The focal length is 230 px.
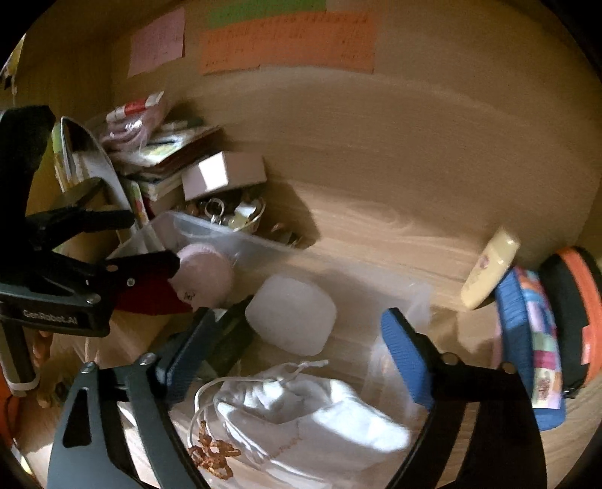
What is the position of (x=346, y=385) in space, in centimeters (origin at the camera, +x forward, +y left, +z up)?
(10.5, -2.6, -7.1)

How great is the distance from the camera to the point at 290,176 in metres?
0.263

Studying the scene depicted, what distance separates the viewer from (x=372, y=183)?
0.756 ft

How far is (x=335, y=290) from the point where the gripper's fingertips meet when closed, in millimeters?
60

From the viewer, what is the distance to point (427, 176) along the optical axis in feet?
0.656

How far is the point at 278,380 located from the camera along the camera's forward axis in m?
0.122

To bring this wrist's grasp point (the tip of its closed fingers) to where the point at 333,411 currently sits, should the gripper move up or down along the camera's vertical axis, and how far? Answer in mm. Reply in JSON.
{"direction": "down", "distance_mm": 34}

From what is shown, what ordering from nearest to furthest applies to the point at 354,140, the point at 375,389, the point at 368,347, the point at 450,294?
the point at 375,389, the point at 368,347, the point at 354,140, the point at 450,294

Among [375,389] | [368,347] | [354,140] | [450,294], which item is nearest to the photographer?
[375,389]

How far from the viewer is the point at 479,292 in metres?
0.195

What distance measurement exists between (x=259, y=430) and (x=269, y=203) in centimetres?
25.6

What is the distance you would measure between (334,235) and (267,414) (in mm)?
223

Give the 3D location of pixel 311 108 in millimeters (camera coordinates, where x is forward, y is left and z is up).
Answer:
(205, -14, 143)

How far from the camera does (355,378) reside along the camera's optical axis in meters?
0.167

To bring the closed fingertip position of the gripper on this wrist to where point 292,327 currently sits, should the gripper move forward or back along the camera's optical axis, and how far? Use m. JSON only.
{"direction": "forward", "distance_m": 0.030}

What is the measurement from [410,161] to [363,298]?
0.463 feet

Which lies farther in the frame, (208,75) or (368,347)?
(208,75)

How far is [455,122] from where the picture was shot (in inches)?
6.09

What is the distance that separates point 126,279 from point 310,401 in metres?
0.118

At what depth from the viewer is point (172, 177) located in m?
0.225

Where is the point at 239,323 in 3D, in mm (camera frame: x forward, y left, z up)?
(169, 45, -56)

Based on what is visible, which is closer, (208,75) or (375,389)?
(375,389)

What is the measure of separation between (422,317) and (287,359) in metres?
0.114

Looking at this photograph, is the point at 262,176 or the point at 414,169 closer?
the point at 414,169

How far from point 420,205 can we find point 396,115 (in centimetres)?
9.8

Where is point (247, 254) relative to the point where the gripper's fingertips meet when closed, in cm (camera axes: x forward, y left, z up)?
(6.6, 4.3, 3.2)

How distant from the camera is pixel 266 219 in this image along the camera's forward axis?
0.979 feet
